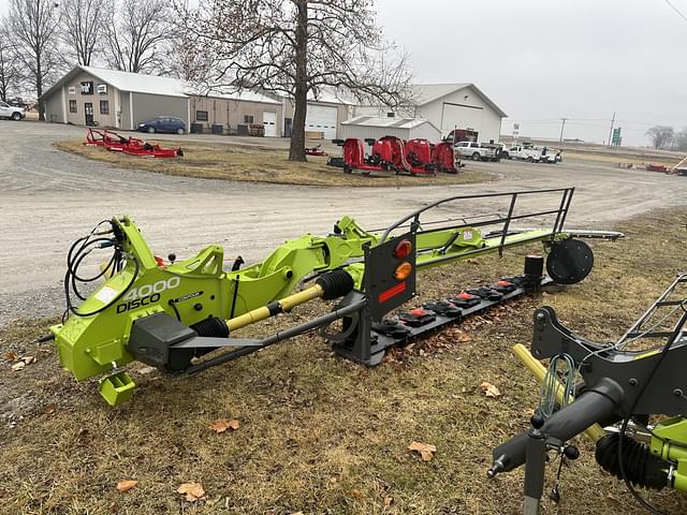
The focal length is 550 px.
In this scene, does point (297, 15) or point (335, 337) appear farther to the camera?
point (297, 15)

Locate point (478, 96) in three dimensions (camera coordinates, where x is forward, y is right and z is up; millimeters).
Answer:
(56406, 13733, 16469)

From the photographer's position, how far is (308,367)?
4562 millimetres

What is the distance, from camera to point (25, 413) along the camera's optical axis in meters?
3.72

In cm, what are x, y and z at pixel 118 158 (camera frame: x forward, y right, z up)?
(2134, -867, 383)

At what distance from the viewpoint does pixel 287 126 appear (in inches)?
2180

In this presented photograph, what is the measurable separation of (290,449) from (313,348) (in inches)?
61.8

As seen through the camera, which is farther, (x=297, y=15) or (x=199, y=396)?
(x=297, y=15)

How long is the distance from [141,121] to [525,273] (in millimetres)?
44111

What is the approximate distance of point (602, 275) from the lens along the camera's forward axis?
7.95 m

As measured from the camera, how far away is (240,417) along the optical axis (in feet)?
12.4

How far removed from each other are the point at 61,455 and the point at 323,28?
2150cm

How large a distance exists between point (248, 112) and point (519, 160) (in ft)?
82.1

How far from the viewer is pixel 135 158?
21750 millimetres

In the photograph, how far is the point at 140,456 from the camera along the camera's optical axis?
329cm

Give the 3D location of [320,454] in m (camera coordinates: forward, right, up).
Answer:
(3.38, -0.14, -1.20)

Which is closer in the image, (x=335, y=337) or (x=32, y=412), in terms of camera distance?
(x=32, y=412)

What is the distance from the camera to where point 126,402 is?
151 inches

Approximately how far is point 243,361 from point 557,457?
2517mm

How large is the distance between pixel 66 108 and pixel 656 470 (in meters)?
57.5

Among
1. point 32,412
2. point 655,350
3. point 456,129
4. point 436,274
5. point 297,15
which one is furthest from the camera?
point 456,129

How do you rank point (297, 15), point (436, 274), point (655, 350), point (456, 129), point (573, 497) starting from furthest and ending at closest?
point (456, 129), point (297, 15), point (436, 274), point (573, 497), point (655, 350)

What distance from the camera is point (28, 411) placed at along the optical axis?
375cm
